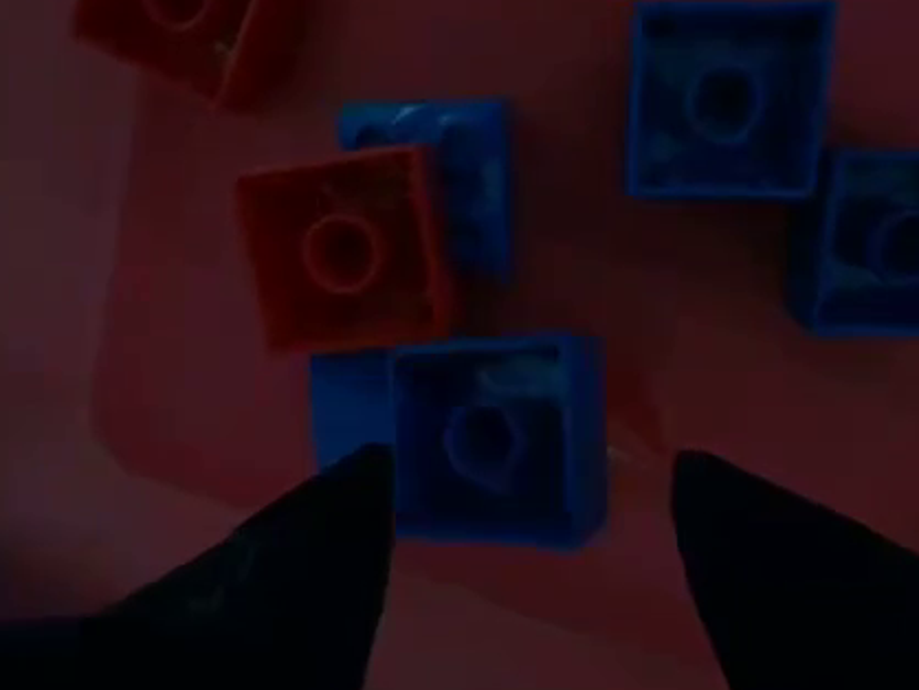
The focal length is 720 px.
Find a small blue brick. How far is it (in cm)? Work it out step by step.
Pixel: (733, 58)
Edges: (632, 99), (825, 99)
Span in pixels = 825 - 632 = 193 px
Actual span: about 3.1 cm
Depth = focal length * actual span / span in pixels = 720 * 3.1 / 193 = 11.6 cm
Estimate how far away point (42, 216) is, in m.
0.167
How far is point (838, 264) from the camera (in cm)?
12.8
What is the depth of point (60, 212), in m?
0.166
